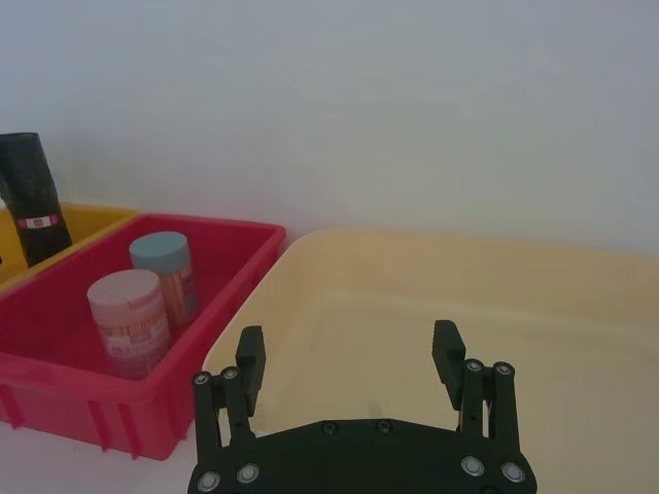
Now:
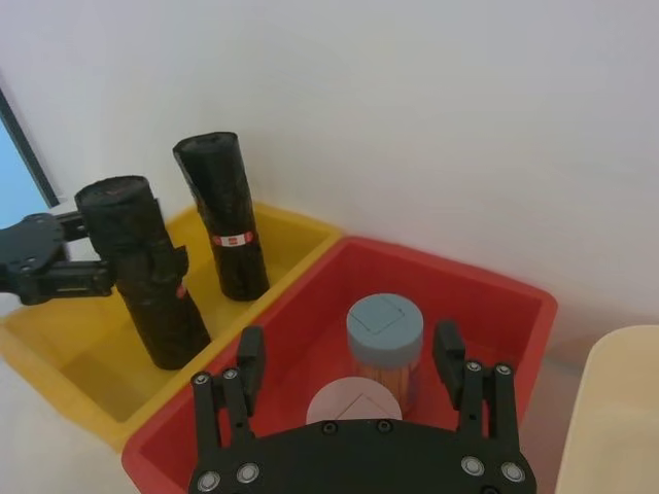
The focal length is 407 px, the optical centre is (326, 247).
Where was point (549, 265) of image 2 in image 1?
[274, 207]
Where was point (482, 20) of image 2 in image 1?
[200, 52]
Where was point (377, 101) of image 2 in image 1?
[148, 106]
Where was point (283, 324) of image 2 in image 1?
[84, 270]
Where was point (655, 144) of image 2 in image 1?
[301, 120]
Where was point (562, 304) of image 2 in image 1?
[290, 235]
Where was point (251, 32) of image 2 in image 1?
[46, 59]
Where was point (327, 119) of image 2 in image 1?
[115, 123]
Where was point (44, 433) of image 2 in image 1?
out of view
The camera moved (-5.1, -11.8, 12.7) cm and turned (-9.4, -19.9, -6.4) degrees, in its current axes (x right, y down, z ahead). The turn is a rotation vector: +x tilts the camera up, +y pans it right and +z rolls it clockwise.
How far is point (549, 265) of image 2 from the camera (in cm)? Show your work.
Same point in image 1: (274, 207)
Lens distortion: small
With the camera's turn undone = (274, 207) rotated by (9.4, 19.9, 6.4) degrees = (427, 138)
Shift in y = 138 - 265 = -127 px
Pixels from centre = 138 - 247 = -109 px
Depth = (focal length · move down - pixels from centre · move ahead) / shift = (407 · (-11.8) - (-109) · 12.7) / (-127) = (-4802.6 - (-1384.3)) / (-127) = -3418.3 / (-127) = 26.9 cm
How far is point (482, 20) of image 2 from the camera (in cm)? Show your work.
Same point in image 1: (200, 52)
Lens distortion: small
With the camera's turn undone = (200, 52) rotated by (9.4, 19.9, 6.4) degrees = (368, -35)
Shift in x = 368 - 482 = -114 px
Pixels from centre = 368 - 326 = 42 px
Depth = (focal length · move right - pixels from centre · move ahead) / shift = (407 · (-5.1) - 42 · 12.7) / (-114) = (-2075.7 - 533.4) / (-114) = -2609.1 / (-114) = 22.9 cm
